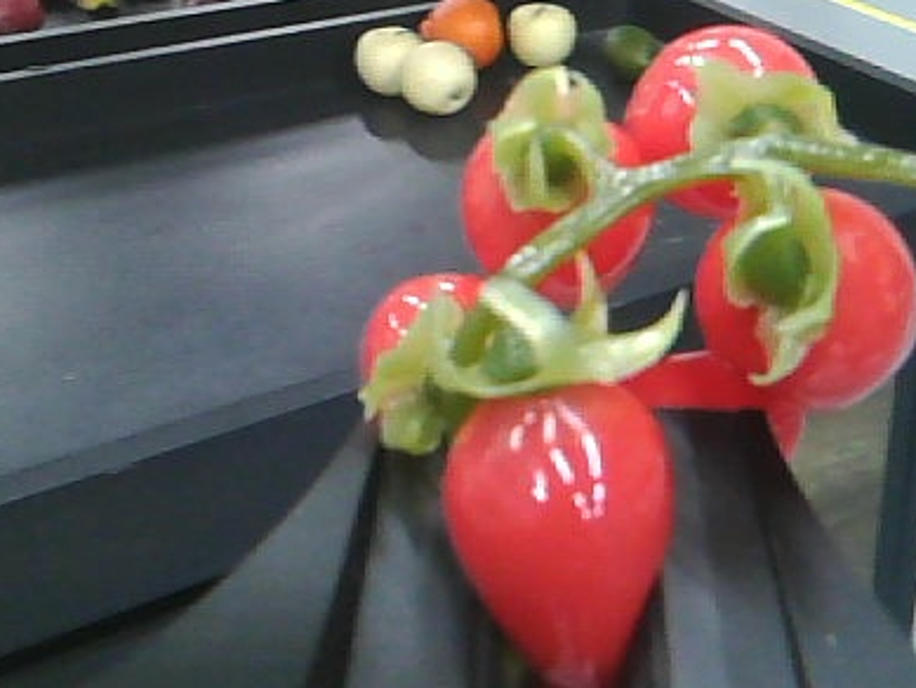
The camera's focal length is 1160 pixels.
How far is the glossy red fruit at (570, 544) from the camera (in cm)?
8.7
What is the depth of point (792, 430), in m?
0.114
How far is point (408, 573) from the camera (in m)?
0.091
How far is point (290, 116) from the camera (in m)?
1.296
